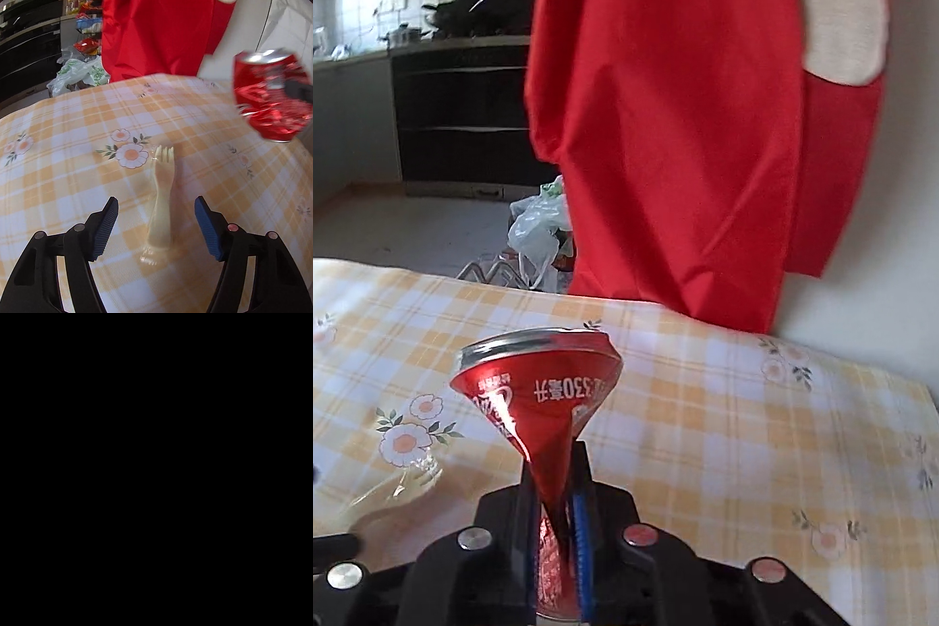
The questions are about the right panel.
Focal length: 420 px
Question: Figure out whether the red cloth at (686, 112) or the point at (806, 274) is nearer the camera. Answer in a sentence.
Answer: The point at (806, 274) and the red cloth at (686, 112) differ in depth, and the closer of them is the red cloth at (686, 112).

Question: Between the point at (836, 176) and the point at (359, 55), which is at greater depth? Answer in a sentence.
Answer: As for the point at (836, 176) and the point at (359, 55), the farther away is the point at (359, 55).

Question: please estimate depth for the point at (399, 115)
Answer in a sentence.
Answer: The estimated depth of the point at (399, 115) from the camera is 1597 millimetres.

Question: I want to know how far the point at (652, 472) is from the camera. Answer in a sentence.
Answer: The point at (652, 472) lies at roughly 276 millimetres from the camera.

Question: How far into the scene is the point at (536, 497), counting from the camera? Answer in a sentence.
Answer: The camera sees the point at (536, 497) at a depth of 89 millimetres.

